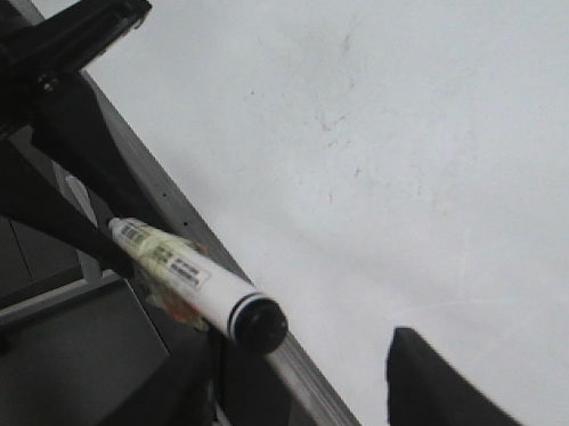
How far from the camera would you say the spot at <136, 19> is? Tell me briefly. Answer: Roughly 239 mm.
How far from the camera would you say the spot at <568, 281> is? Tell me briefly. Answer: Roughly 232 mm.
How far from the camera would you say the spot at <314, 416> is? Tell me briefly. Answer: Roughly 271 mm.
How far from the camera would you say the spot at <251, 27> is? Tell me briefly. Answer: Roughly 384 mm.
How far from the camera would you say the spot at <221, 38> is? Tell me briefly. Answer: Roughly 397 mm.
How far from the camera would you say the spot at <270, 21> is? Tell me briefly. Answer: Roughly 375 mm.
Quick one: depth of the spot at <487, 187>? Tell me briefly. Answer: Somewhere near 263 mm.
